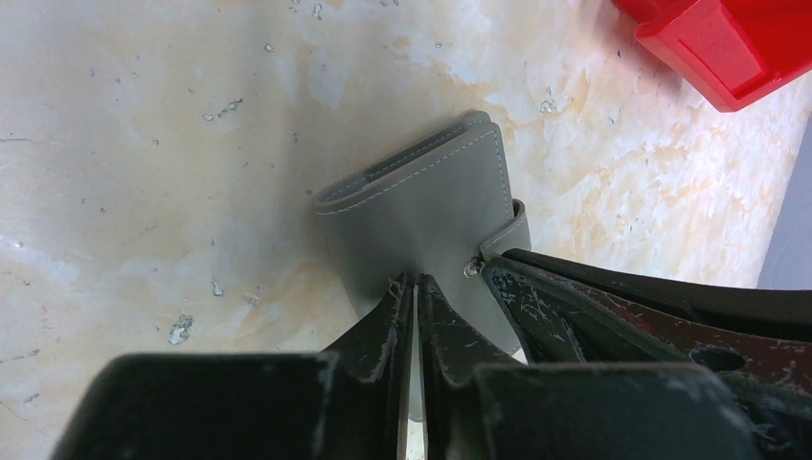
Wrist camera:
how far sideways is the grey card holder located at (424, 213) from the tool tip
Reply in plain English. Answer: Roughly 0.4cm right.
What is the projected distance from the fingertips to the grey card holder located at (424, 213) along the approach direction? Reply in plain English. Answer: Still 1.6cm.
